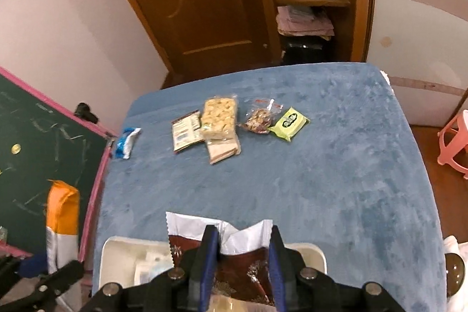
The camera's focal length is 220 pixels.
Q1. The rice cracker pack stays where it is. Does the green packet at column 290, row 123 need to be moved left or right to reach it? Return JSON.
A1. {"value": "left"}

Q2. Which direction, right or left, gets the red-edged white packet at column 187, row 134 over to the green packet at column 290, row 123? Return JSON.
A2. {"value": "right"}

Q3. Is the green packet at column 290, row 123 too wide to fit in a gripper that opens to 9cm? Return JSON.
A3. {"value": false}

